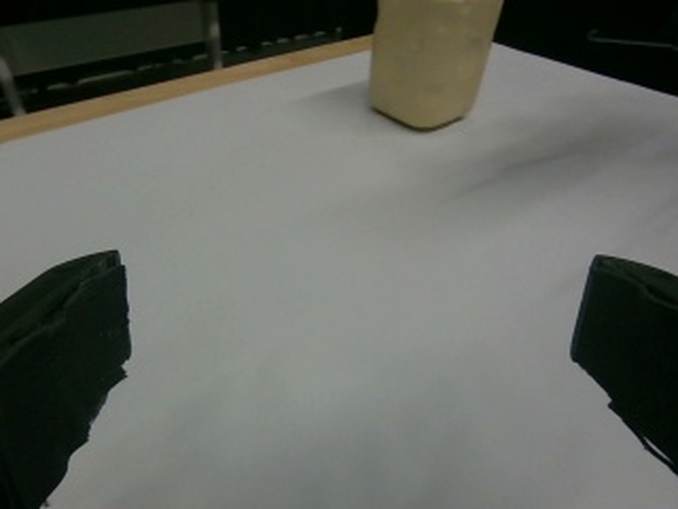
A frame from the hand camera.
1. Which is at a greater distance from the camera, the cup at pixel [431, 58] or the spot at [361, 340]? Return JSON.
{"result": "cup at pixel [431, 58]"}
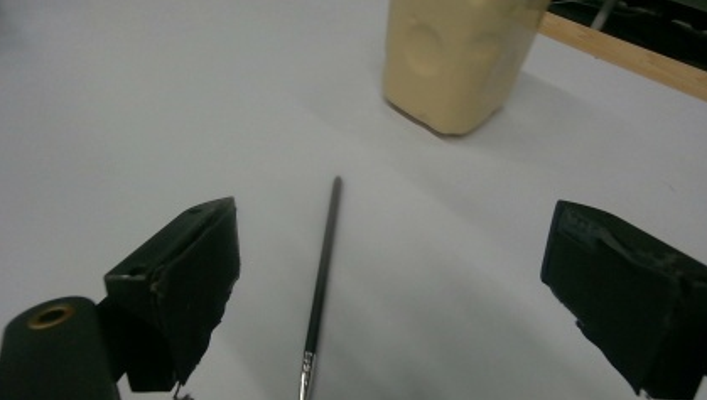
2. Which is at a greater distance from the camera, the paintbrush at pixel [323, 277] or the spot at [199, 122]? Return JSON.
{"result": "spot at [199, 122]"}
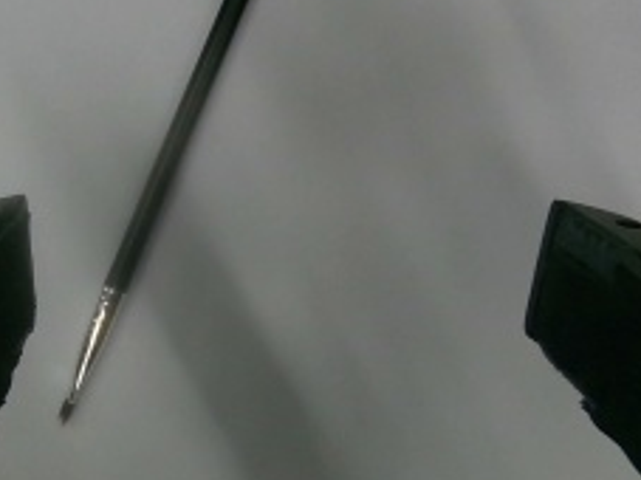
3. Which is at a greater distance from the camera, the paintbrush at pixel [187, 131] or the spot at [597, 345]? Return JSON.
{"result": "paintbrush at pixel [187, 131]"}
